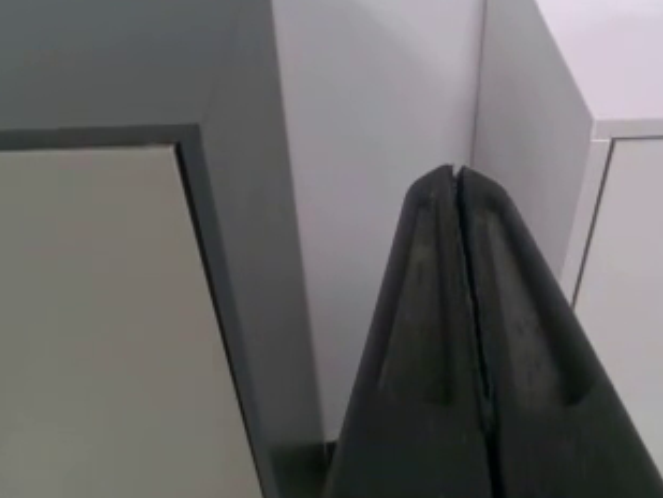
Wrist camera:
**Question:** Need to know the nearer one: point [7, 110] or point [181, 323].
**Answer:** point [7, 110]

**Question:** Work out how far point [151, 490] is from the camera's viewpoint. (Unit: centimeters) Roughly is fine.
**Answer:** 50

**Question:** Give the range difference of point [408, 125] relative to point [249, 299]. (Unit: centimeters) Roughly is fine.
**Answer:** 17

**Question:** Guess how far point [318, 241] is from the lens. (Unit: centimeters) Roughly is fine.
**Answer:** 68

